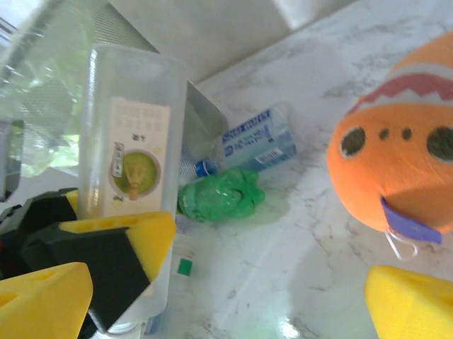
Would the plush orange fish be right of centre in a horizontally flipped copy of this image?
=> No.
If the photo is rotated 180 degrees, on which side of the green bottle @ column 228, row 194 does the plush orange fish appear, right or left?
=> Left.
